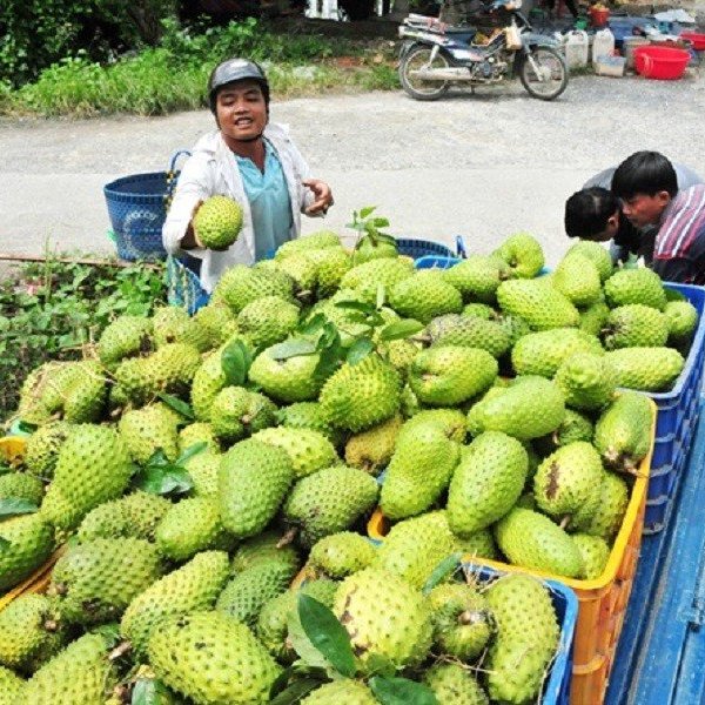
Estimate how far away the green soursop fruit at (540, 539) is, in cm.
175.6
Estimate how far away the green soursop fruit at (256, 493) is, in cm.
183.5
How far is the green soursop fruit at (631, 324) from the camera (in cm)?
243.0
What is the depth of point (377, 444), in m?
2.090
